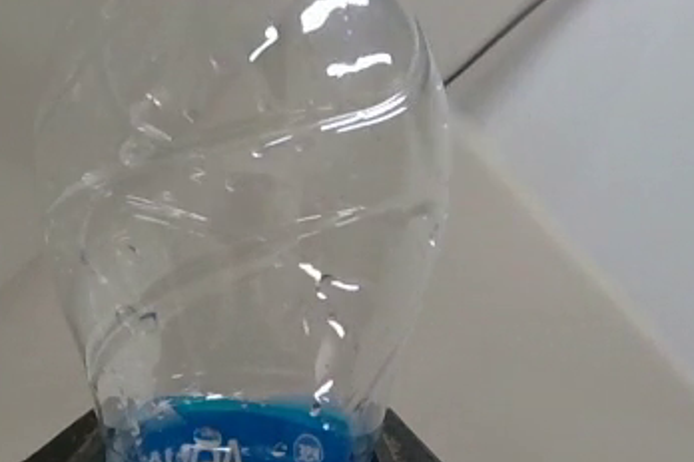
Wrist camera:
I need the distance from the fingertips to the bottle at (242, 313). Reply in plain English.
The bottle at (242, 313) is located 2.5 cm from the end effector's fingertips.
